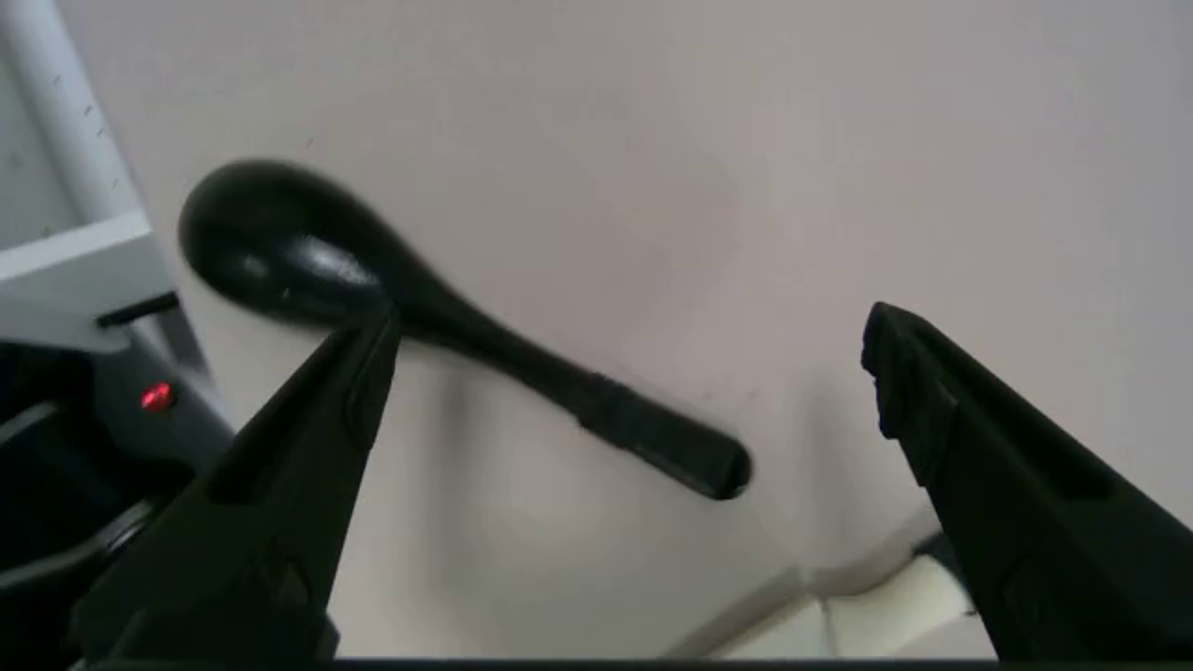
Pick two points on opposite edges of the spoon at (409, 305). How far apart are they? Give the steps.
Actual span ≈ 17.1 cm
Edges: (188, 195), (750, 476)
Apparent span = √((750 - 188)² + (476 - 195)²) = 628 px
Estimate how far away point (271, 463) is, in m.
0.081
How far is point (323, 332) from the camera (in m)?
0.167
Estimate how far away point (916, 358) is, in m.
0.101
